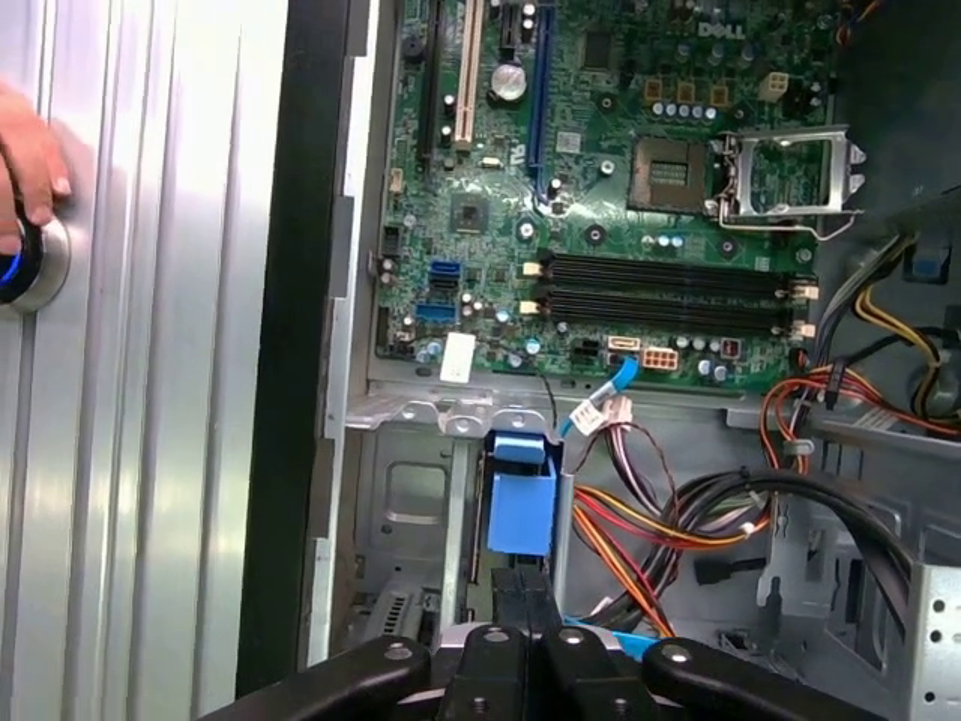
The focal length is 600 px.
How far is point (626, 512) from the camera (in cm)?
28.0
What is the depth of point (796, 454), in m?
0.304
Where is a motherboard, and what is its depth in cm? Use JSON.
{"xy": [578, 217], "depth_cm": 33.3}
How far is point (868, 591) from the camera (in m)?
0.326
